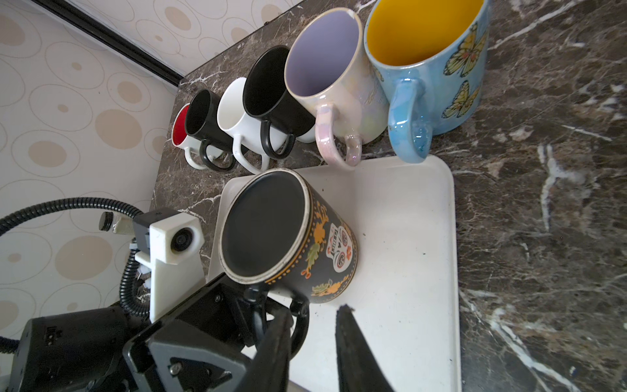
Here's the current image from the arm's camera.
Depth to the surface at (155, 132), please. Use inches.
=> approximately 27.9 in
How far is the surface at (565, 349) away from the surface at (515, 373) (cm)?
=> approximately 3.9 cm
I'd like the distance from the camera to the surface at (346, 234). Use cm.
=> approximately 23.5 cm
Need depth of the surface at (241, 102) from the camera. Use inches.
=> approximately 14.5 in
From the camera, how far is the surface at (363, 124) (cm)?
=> approximately 24.6 cm
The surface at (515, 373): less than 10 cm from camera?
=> no
